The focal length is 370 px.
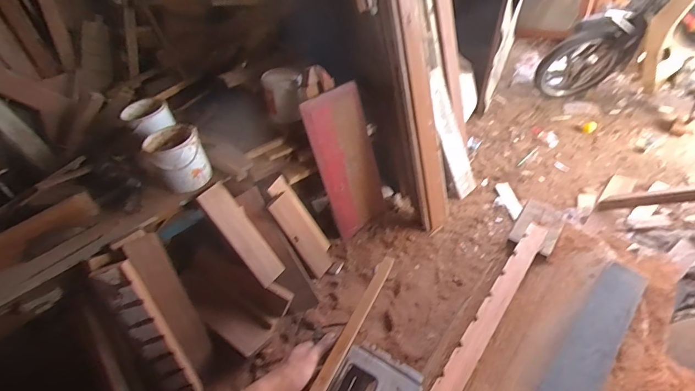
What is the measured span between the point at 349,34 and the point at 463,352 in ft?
5.121

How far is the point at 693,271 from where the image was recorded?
162.4 centimetres

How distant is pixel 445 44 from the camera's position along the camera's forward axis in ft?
6.308

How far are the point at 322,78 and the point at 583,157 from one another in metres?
1.814

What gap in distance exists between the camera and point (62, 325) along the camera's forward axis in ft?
4.068

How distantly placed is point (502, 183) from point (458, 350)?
63.42 inches

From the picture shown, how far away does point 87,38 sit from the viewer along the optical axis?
149.7cm

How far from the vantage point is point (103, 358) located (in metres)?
1.279

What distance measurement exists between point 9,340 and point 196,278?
22.82 inches

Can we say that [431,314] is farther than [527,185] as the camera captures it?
No

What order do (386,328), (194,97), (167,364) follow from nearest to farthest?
1. (167,364)
2. (386,328)
3. (194,97)

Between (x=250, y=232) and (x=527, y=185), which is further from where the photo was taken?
(x=527, y=185)

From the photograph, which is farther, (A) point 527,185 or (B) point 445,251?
(A) point 527,185

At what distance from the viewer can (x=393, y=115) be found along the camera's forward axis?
5.757 feet

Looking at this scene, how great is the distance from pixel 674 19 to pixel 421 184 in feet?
5.840

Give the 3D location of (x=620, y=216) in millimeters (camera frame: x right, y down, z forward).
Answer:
(1428, 111, 1916)

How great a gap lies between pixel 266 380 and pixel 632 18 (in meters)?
2.824

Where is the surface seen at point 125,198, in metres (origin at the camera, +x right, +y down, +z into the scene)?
(-0.874, 0.012, 1.440)

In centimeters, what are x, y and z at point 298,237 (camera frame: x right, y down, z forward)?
(-22.0, 18.8, 164.0)

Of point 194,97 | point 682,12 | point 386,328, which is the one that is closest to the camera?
point 386,328

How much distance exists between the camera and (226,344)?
4.685 feet

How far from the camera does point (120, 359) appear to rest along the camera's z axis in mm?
1275

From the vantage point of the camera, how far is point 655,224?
1851 mm
